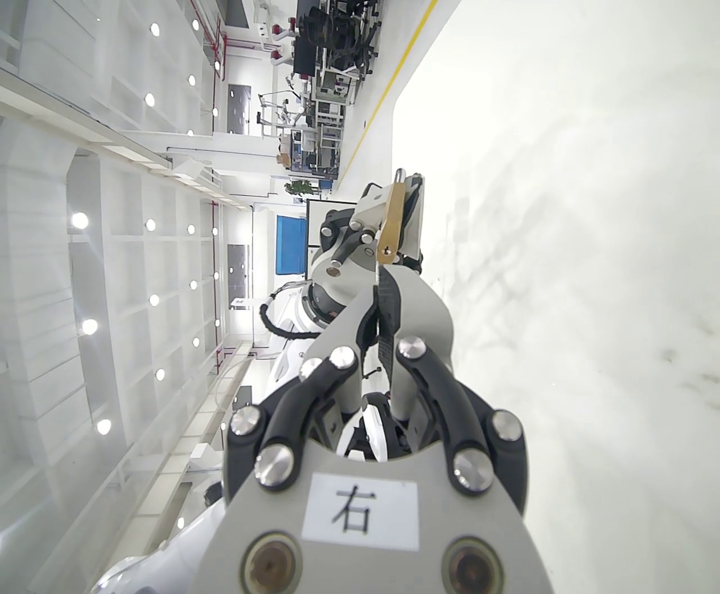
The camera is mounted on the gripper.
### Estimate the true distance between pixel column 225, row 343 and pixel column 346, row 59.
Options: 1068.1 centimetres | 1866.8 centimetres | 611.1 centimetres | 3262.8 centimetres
611.1 centimetres

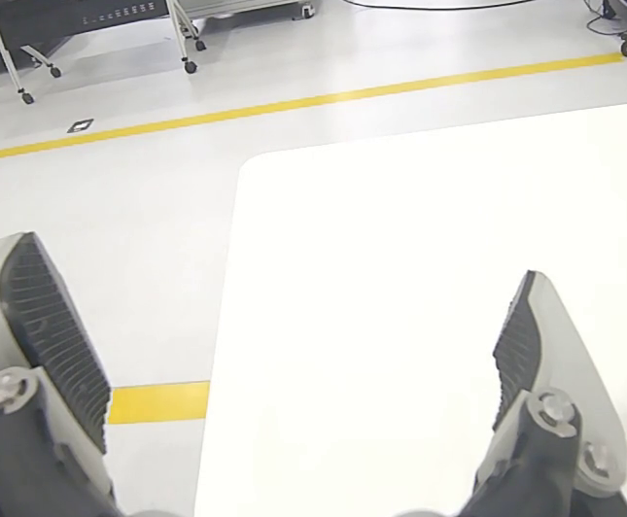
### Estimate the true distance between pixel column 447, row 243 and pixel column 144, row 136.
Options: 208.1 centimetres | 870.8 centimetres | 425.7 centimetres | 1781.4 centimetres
208.1 centimetres

